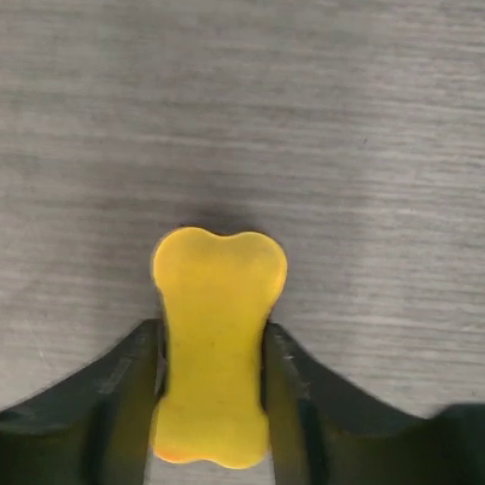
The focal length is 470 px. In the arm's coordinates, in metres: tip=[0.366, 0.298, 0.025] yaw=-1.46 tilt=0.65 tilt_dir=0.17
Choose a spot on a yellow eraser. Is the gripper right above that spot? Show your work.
Yellow eraser: pixel (218, 269)
Where the gripper would land: (208, 331)
Error right in the picture ~ 0.004 m
Error up in the picture ~ 0.023 m
Picture right, in the arm's axes = (cos(yaw), sin(yaw)) = (cos(-1.46), sin(-1.46)) = (0.111, -0.994)
Picture up, in the arm's axes = (-sin(yaw), cos(yaw)) = (0.994, 0.111)
Move = error right * picture right + error up * picture up = 0.004 * (0.111, -0.994) + 0.023 * (0.994, 0.111) = (0.023, -0.001) m
Target = tip + move = (0.366, 0.298) + (0.023, -0.001) = (0.389, 0.297) m
Distance to move = sqrt(0.023**2 + (-0.001)**2) = 0.023 m
Lined up (within 0.02 m)? 0.023 >= 0.02, so no
